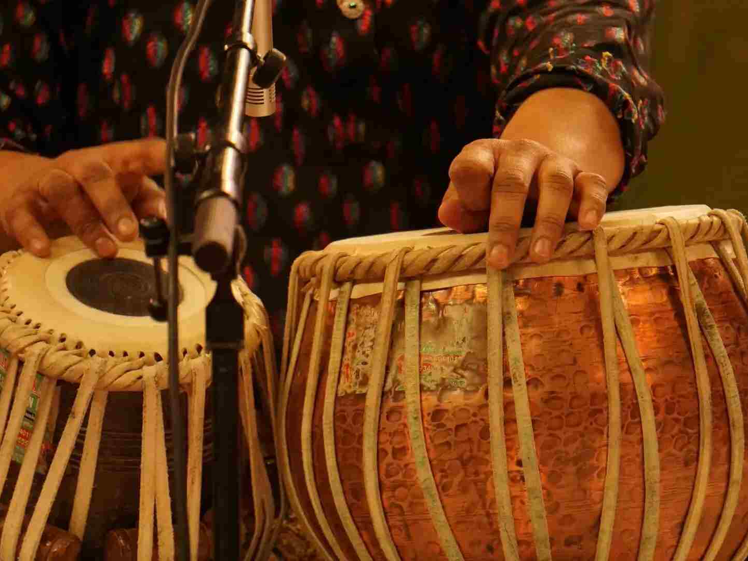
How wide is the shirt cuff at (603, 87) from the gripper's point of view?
About 9.8 cm.
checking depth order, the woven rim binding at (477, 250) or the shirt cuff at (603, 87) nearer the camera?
The woven rim binding.
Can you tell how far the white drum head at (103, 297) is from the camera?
About 83.7 cm.
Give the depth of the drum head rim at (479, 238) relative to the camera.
About 75.1 cm.
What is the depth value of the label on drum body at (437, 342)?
About 75.0 cm.
